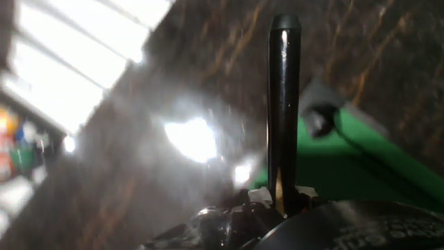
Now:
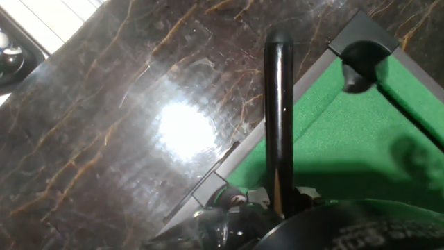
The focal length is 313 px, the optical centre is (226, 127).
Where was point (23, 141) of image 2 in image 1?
[61, 207]
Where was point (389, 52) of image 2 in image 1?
[340, 106]
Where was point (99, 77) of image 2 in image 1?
[115, 146]
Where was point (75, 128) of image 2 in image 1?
[101, 191]
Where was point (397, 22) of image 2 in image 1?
[353, 62]
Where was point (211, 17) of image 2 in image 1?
[199, 82]
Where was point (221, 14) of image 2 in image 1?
[206, 79]
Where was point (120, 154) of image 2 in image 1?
[141, 207]
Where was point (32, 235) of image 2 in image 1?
out of view
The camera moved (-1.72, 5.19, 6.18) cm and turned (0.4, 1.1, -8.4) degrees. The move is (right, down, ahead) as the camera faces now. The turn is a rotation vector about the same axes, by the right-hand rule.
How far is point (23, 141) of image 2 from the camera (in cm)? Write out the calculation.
In image 1: (61, 207)
Lens distortion: small
Without the rotation = (61, 207) rotated by (-0.4, -1.1, 8.4) degrees = (43, 184)
Parallax in y = 184 - 141 = 43 px
Pixels from centre = 184 - 127 = 57 px
Depth = (focal length * move down - pixels from centre * move ahead) / parallax = (313 * 5.19 - 57 * 6.18) / 43 = (1624.47 - 352.26) / 43 = 1272.21 / 43 = 29.6 cm
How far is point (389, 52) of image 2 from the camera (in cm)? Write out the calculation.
In image 1: (340, 106)
Lens distortion: small
Without the rotation = (340, 106) rotated by (-0.4, -1.1, 8.4) degrees = (335, 125)
Parallax in y = 125 - 52 = 73 px
Pixels from centre = 125 - 127 = -2 px
Depth = (focal length * move down - pixels from centre * move ahead) / parallax = (313 * 5.19 - (-2) * 6.18) / 73 = (1624.47 - (-12.36)) / 73 = 1636.83 / 73 = 22.4 cm
